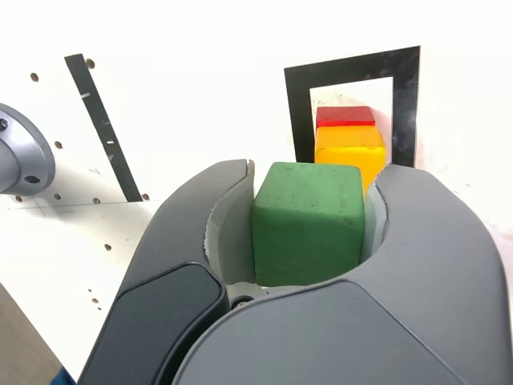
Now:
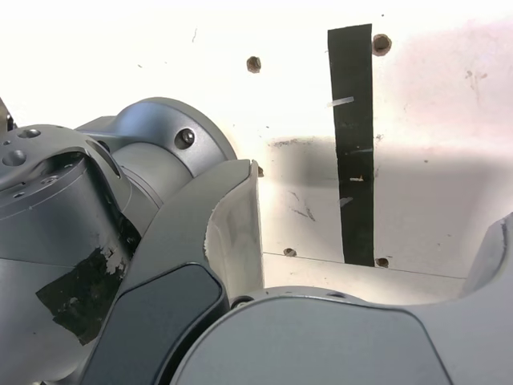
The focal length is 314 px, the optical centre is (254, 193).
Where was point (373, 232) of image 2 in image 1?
[132, 176]
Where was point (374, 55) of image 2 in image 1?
[89, 69]
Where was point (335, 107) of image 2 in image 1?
[83, 98]
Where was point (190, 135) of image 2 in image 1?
[6, 123]
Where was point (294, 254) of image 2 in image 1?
[99, 202]
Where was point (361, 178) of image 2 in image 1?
[112, 141]
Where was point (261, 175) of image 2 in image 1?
[61, 147]
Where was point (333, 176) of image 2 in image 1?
[98, 141]
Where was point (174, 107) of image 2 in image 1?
out of view
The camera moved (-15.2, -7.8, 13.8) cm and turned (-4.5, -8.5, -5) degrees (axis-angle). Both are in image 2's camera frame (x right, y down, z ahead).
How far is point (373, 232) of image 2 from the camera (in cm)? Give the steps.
In image 1: (132, 176)
Lens distortion: small
Corrected for the turn = (132, 176) rotated by (4.5, 8.5, 5) degrees = (185, 144)
Parallax in x = 185 - 373 = -188 px
Pixels from centre = 185 - 254 = -69 px
Depth = (focal length × move right - pixels from centre × move ahead) / parallax = (314 × (-15.2) - (-69) × 13.8) / (-188) = (-4772.8 - (-952.2)) / (-188) = -3820.6 / (-188) = 20.3 cm
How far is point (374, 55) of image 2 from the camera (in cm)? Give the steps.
In image 1: (89, 69)
Lens distortion: small
Corrected for the turn = (89, 69) rotated by (4.5, 8.5, 5) degrees = (152, 37)
Parallax in x = 152 - 374 = -222 px
Pixels from centre = 152 - 254 = -102 px
Depth = (focal length × move right - pixels from centre × move ahead) / parallax = (314 × (-15.2) - (-102) × 13.8) / (-222) = (-4772.8 - (-1407.6)) / (-222) = -3365.2 / (-222) = 15.2 cm
